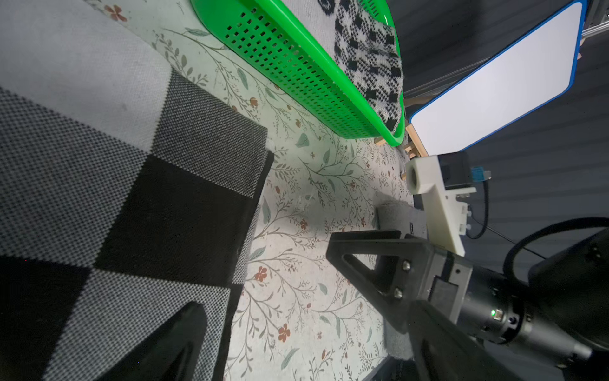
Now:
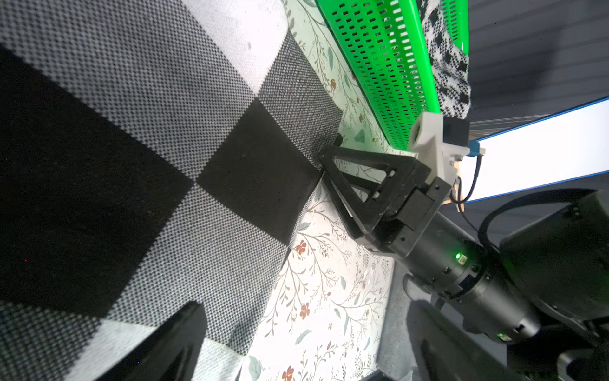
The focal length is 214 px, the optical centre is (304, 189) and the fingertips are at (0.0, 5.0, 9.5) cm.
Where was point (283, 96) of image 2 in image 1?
[185, 140]
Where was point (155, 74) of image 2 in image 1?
[4, 180]
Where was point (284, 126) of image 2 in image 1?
[195, 170]
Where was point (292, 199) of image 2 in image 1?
[226, 237]
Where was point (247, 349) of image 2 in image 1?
out of view
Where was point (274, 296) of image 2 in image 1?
[241, 334]
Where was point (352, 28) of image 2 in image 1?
[249, 45]
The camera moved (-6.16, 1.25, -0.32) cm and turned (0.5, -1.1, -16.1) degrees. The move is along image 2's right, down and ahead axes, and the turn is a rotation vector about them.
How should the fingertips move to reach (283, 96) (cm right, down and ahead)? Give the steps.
Match in image 1: (185, 140)
Lens distortion: small
With the camera's turn undone = (185, 140) rotated by (-0.5, 1.1, 16.1) degrees = (208, 112)
Disparity in x = 208 - 283 = -75 px
Pixels from centre = 208 - 304 = -96 px
Depth = (focal length × move right - pixels from centre × move ahead) / disparity = (214 × (-6.16) - (-96) × (-0.32)) / (-75) = (-1318.24 - 30.72) / (-75) = -1348.96 / (-75) = 18.0 cm
Right of the camera ≈ -1.8 cm
Down from the camera ≈ -7.4 cm
Offset = (right, down, depth) - fingertips = (-1.8, -7.4, 18.0) - (0.0, 5.0, 9.5) = (-1.8, -12.4, 8.5) cm
Between the fingers? no
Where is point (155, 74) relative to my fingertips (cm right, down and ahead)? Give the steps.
Match in image 1: (4, 180)
Lens distortion: small
With the camera's turn undone = (4, 180) rotated by (-0.5, 1.1, 16.1) degrees = (30, 102)
Disparity in x = 30 - 155 = -125 px
Pixels from centre = 30 - 304 = -274 px
Depth = (focal length × move right - pixels from centre × move ahead) / disparity = (214 × (-6.16) - (-274) × (-0.32)) / (-125) = (-1318.24 - 87.68) / (-125) = -1405.92 / (-125) = 11.2 cm
Right of the camera ≈ -7.8 cm
Down from the camera ≈ -5.6 cm
Offset = (right, down, depth) - fingertips = (-7.8, -5.6, 11.2) - (0.0, 5.0, 9.5) = (-7.8, -10.6, 1.7) cm
Between the fingers? no
